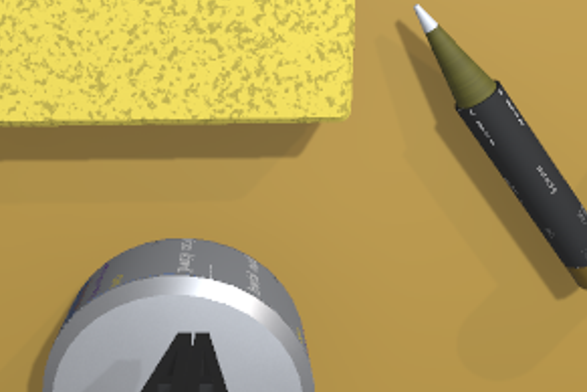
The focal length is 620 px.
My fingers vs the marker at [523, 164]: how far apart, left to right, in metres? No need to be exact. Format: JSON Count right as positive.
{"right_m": 0.10}
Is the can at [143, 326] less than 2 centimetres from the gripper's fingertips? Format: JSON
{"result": false}
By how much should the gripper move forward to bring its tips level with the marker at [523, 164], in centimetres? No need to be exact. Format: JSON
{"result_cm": 6}
